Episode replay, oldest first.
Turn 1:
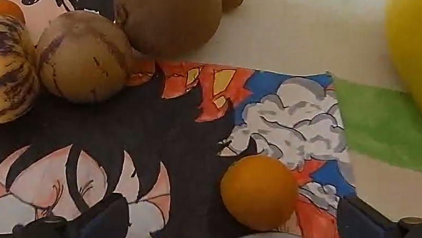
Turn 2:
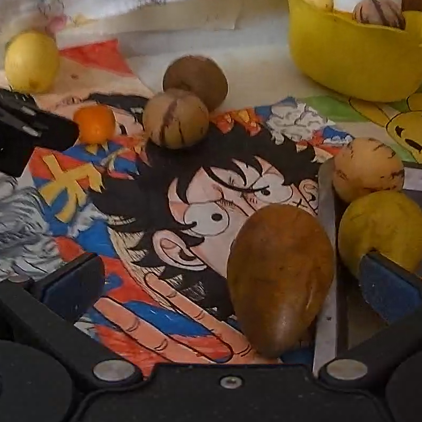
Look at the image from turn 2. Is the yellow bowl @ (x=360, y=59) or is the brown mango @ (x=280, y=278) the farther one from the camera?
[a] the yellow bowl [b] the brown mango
[a] the yellow bowl
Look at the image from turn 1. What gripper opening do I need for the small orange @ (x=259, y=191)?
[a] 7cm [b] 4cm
[b] 4cm
